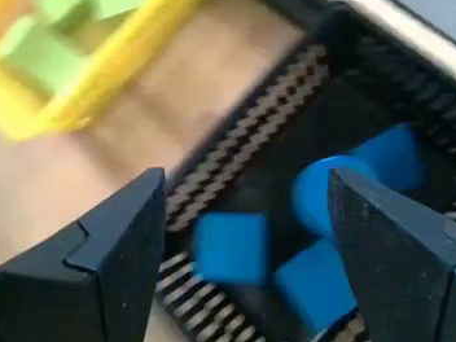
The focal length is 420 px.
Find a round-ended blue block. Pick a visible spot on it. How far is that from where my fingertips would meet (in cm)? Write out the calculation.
Where the fingertips would meet: pixel (250, 185), depth ≈ 10.9 cm
Round-ended blue block: pixel (231, 242), depth ≈ 19.4 cm
Forward = object depth - fingertip depth = 19.4 - 10.9 = 8.5 cm
Right of the fingertips ≈ -0.1 cm
Down from the fingertips ≈ 4.1 cm
Distance = √(forward² + right² + down²) = √(8.5² + (-0.1)² + 4.1²) = 9.4 cm
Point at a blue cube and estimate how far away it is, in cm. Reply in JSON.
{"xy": [311, 279], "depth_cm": 18.3}
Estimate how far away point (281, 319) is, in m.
0.212
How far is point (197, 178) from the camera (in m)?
0.197
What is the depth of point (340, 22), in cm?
19.1
